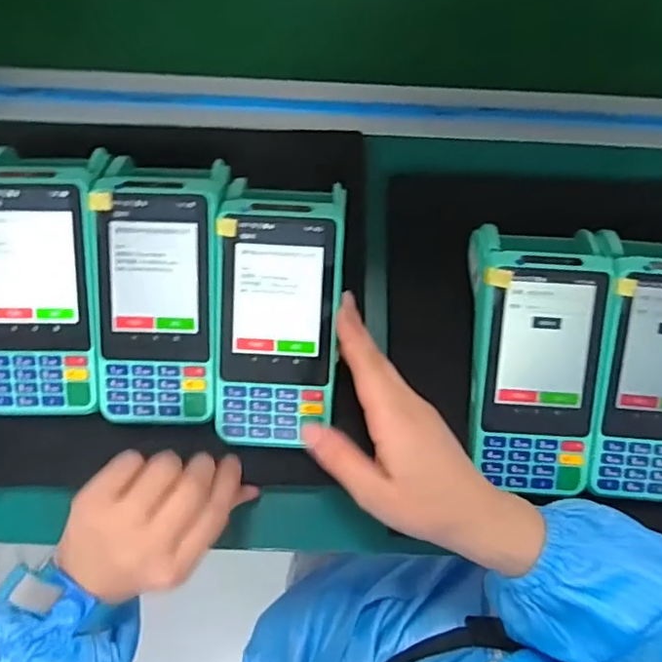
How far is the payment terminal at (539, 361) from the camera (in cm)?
36.8
